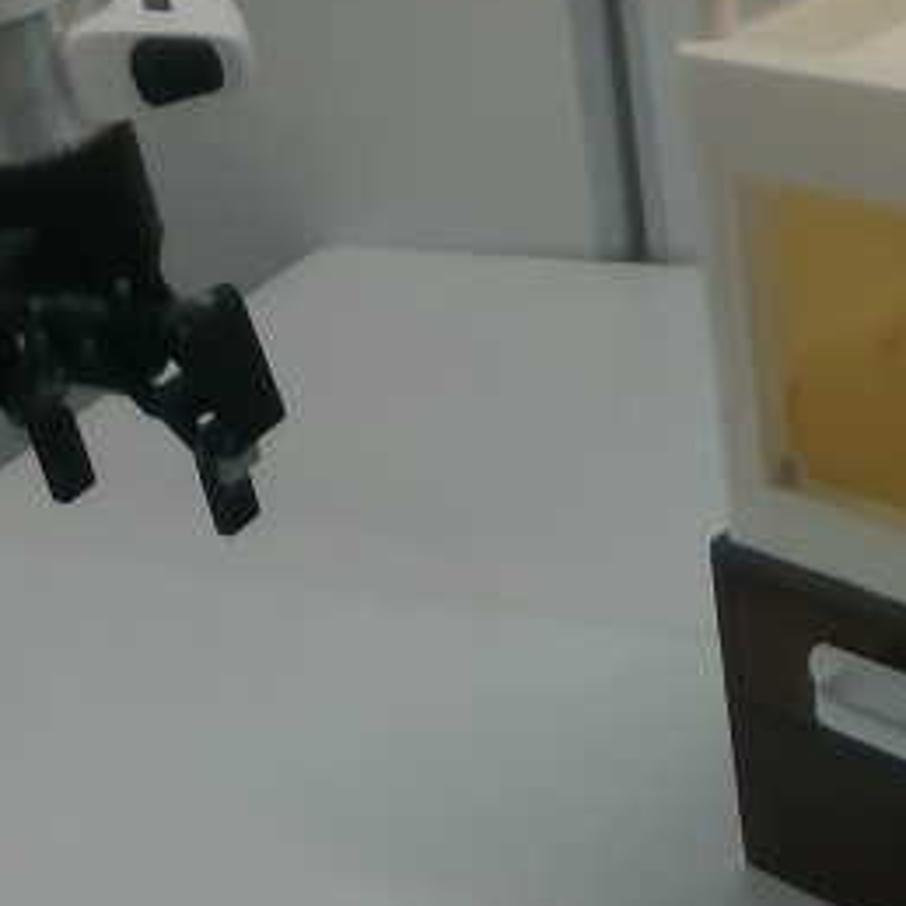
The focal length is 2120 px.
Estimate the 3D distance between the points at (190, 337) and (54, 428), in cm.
12.3
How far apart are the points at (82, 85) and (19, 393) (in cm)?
16.1
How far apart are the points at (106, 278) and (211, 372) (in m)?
0.052
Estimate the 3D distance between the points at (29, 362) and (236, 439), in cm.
9.9
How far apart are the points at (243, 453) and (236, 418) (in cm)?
3.5
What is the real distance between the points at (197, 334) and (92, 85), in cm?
9.6
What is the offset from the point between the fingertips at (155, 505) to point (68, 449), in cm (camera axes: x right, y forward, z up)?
-4.0, 1.1, 2.5
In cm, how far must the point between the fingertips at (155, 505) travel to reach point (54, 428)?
5.5
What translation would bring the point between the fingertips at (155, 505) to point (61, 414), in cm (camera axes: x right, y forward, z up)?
-4.1, 0.5, 3.9
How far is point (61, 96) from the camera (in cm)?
76.0
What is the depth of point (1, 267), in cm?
80.1
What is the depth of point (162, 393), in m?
0.835
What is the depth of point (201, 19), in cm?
77.5
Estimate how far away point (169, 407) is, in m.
0.835
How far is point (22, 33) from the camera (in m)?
0.743
